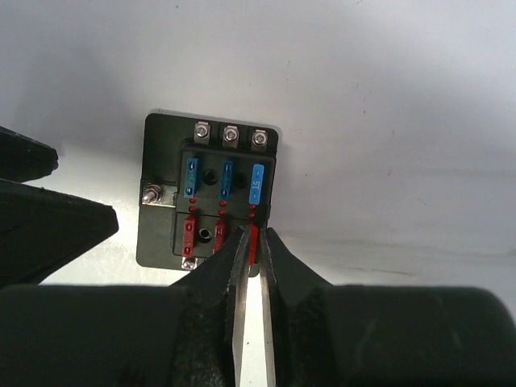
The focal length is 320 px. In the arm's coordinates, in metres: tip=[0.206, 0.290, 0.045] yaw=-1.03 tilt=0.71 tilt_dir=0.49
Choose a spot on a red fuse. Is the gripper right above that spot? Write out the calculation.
Red fuse: pixel (189, 230)
Where the gripper would land: (248, 228)
Gap right in the image ≈ -0.031 m
Gap up in the image ≈ -0.001 m
Image right, in the arm's axes = (cos(yaw), sin(yaw)) = (cos(-1.03), sin(-1.03)) = (0.515, -0.857)
Image up, in the arm's axes = (-sin(yaw), cos(yaw)) = (0.857, 0.515)
Move = gap right * image right + gap up * image up = -0.031 * (0.515, -0.857) + (-0.001) * (0.857, 0.515) = (-0.017, 0.026) m
New position = tip + move = (0.206, 0.290) + (-0.017, 0.026) = (0.189, 0.316) m
Distance to move = sqrt((-0.017)^2 + 0.026^2) = 0.031 m
Lined up (within 0.02 m)? 0.031 >= 0.02, so no
